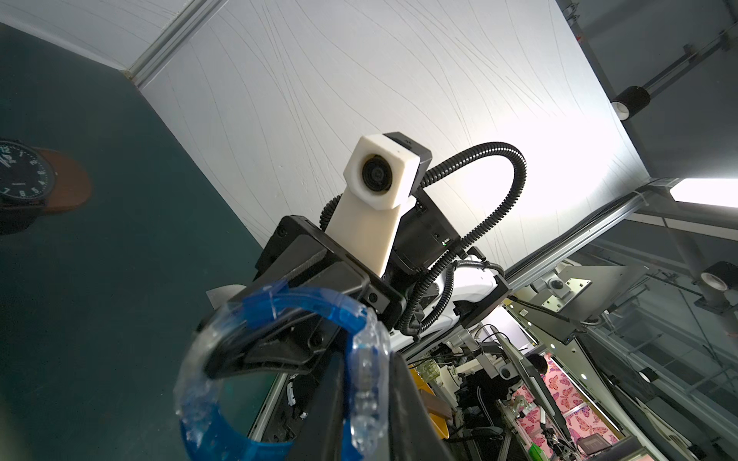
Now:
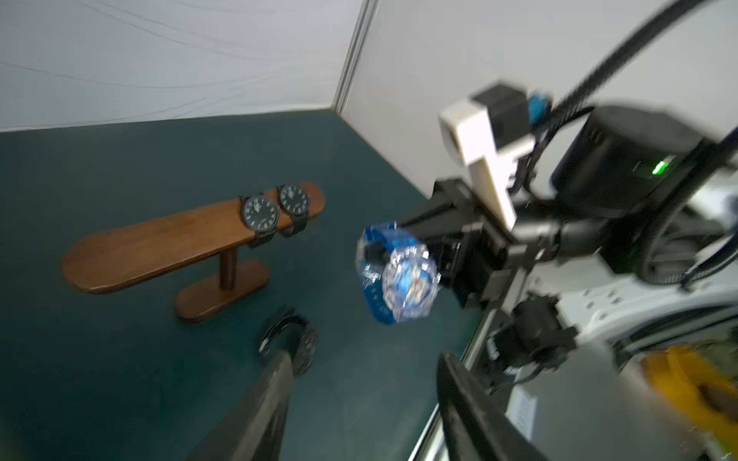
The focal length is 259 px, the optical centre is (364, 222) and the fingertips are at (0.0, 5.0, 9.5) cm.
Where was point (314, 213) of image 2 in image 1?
[64, 206]
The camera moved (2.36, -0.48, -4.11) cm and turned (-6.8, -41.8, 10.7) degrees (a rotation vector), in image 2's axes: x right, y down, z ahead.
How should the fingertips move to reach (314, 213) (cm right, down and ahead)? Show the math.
In image 1: (64, 206)
Lens distortion: small
Corrected for the turn = (64, 206) rotated by (6.8, 41.8, -10.7) degrees = (328, 208)
Parallax in x = 328 - 314 = 14 px
Pixels from centre = 328 - 364 = -36 px
Depth = (focal length * move right - pixels from centre * move ahead) / parallax = (259 * 2.36 - (-36) * (-4.11)) / 14 = (611.24 - 147.96) / 14 = 463.28 / 14 = 33.1 cm
Right of the camera ~ -6.3 cm
Down from the camera ~ -1.0 cm
Offset = (right, down, depth) - fingertips = (-6.3, -1.0, 33.1) - (0.0, 5.0, 9.5) = (-6.3, -6.0, 23.6) cm
Between the fingers? no
